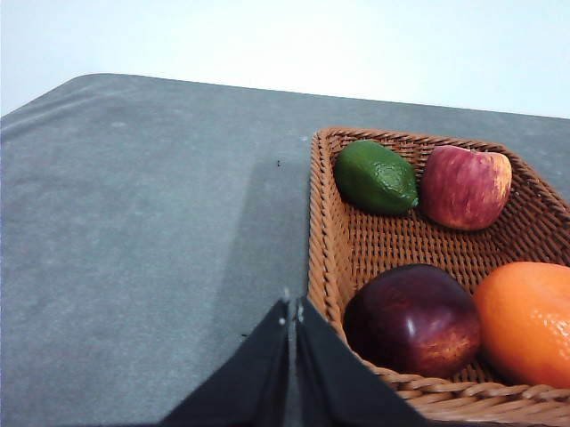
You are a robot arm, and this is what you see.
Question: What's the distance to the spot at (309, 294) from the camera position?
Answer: The camera is 8.1 in from the spot at (309, 294).

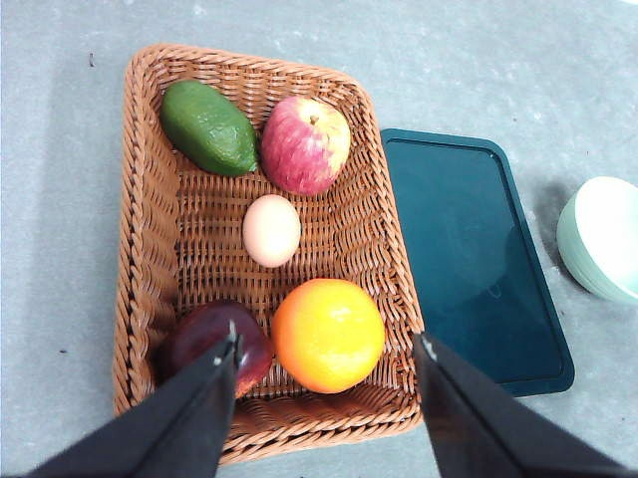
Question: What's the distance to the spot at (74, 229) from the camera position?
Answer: The camera is 13.2 in from the spot at (74, 229).

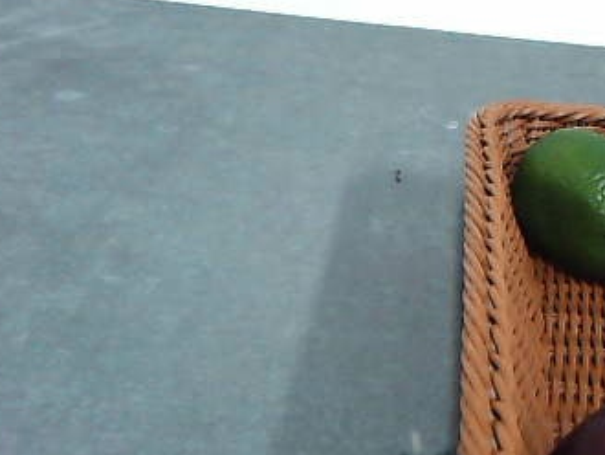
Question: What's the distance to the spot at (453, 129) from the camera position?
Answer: The camera is 20.9 in from the spot at (453, 129).

